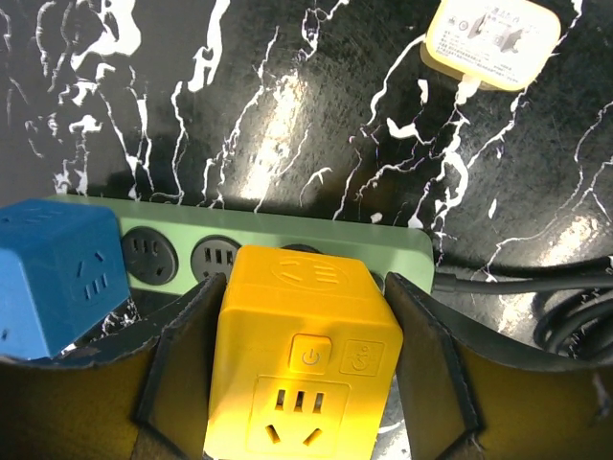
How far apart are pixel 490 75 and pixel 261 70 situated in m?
0.111

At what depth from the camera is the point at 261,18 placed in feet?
0.603

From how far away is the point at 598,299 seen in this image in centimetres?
19.7

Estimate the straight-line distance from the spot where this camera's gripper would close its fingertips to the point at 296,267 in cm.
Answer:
1.6

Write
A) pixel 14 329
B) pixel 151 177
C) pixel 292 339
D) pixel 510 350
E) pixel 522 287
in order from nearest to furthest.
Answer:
pixel 510 350, pixel 292 339, pixel 14 329, pixel 522 287, pixel 151 177

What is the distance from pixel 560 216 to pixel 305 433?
16.3 cm

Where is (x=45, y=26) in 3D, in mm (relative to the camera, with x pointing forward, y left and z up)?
(209, 149, 117)

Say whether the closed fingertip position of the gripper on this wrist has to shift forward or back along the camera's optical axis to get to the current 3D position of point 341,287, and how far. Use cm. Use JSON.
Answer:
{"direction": "back", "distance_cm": 2.4}

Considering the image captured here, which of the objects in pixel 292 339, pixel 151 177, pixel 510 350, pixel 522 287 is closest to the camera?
pixel 510 350

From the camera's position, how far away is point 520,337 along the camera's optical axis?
0.214 metres

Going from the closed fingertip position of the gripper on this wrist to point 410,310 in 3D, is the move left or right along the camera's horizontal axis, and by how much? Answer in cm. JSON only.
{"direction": "right", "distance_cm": 3.1}

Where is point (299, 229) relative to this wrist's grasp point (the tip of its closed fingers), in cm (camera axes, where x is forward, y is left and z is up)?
(5.1, 0.4, 2.2)

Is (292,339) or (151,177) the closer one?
(292,339)

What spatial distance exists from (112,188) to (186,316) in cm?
17.6

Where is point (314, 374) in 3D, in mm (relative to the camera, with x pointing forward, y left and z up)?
(107, -1, -40)

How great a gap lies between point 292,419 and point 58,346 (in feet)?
0.437

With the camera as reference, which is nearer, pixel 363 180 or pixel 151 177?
pixel 363 180

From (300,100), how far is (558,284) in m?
0.168

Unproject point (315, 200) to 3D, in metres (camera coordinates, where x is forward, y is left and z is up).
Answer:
(0.211, -0.003, 0.019)

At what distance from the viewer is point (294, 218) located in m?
0.214

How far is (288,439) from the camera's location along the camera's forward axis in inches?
4.34

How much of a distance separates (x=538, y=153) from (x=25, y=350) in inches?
10.24

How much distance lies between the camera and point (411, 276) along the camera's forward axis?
7.21 inches

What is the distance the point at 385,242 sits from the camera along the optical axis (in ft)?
0.610

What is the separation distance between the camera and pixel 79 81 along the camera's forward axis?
8.52 inches

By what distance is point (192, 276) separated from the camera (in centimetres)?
21.3

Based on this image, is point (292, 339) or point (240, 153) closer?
point (292, 339)
